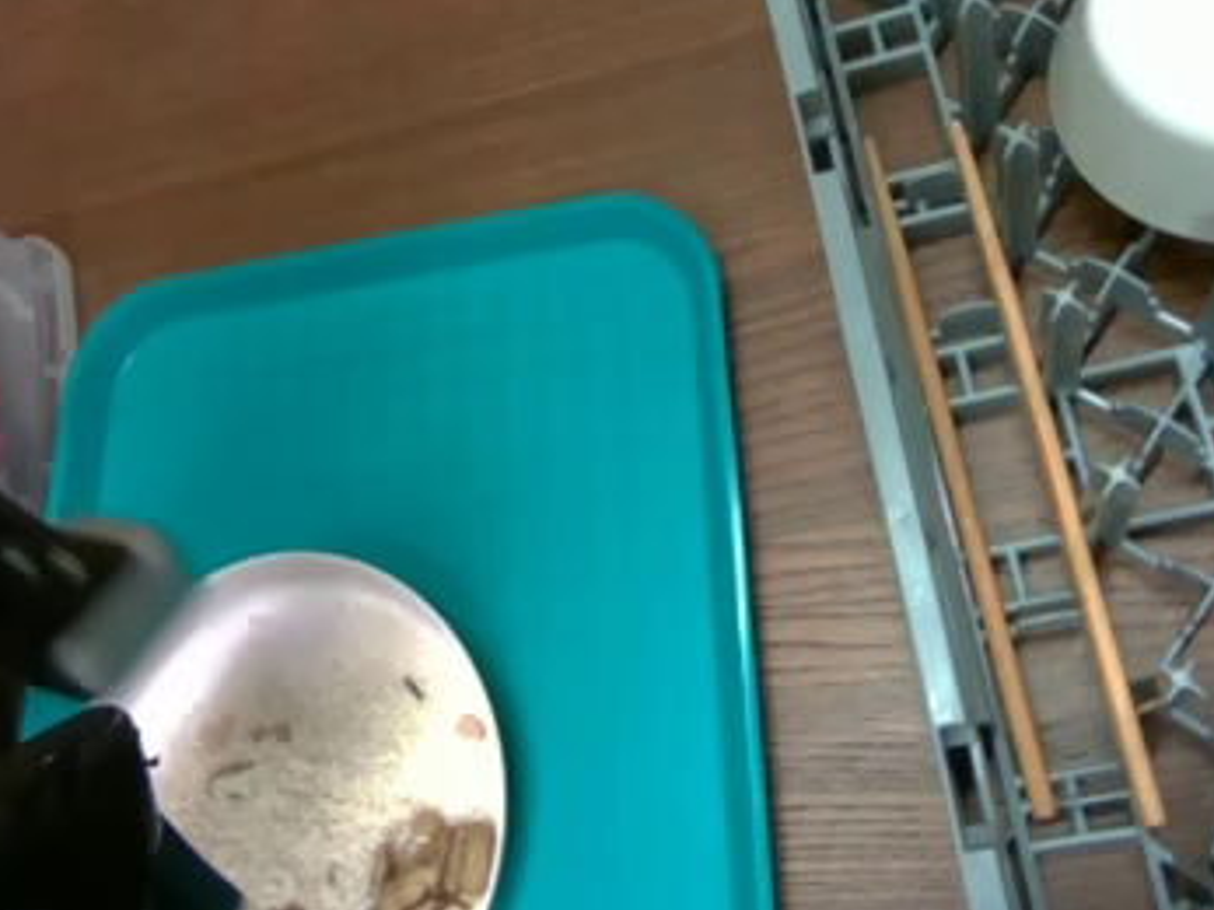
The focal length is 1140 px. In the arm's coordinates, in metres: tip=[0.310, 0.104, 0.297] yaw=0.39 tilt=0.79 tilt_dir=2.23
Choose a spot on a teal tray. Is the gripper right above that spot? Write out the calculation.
Teal tray: at (428, 400)
Where the gripper would land: (924, 751)
Offset right in the image ≈ -0.195 m
Offset up in the image ≈ 0.135 m
Image right, in the arm's axes = (cos(yaw), sin(yaw)) = (cos(0.39), sin(0.39)) = (0.925, 0.380)
Image up, in the arm's axes = (-sin(yaw), cos(yaw)) = (-0.380, 0.925)
Move = offset right × image right + offset up × image up = -0.195 × (0.925, 0.380) + 0.135 × (-0.380, 0.925) = (-0.232, 0.051) m
Target = tip + move = (0.310, 0.104) + (-0.232, 0.051) = (0.078, 0.155) m
Distance to move = √((-0.232)² + 0.051²) = 0.238 m
Lined up (within 0.02 m)? 0.238 ≥ 0.02, so no
